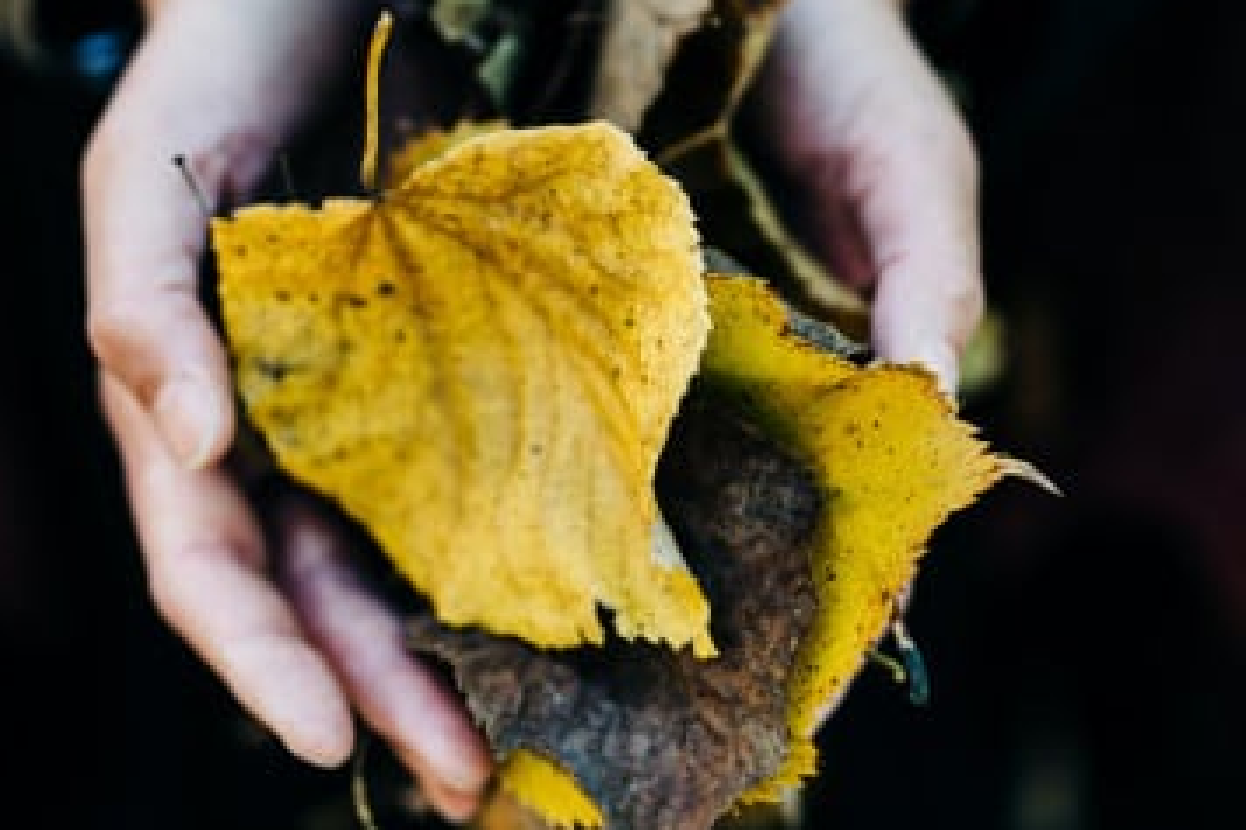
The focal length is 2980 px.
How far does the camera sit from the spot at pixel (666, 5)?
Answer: Approximately 45.8 centimetres
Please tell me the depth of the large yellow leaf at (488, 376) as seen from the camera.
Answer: Approximately 42.6 centimetres
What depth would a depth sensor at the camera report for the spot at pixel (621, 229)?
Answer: Approximately 41.1 centimetres
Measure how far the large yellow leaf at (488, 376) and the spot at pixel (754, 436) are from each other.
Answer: Approximately 3.9 centimetres
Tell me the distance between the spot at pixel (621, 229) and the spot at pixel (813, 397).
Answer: Approximately 3.6 centimetres
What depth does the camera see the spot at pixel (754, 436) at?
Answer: Approximately 42.6 centimetres
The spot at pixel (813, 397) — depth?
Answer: Approximately 41.6 centimetres
